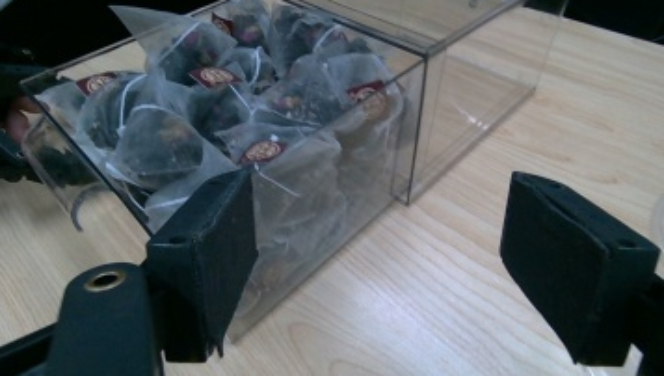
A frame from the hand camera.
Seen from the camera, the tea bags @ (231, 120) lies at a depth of 0.200 metres.
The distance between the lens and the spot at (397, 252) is 0.243 metres.
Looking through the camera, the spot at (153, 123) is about 0.174 metres away.
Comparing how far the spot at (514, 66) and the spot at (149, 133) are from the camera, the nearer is the spot at (149, 133).
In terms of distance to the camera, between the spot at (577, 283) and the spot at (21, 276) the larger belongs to the spot at (21, 276).
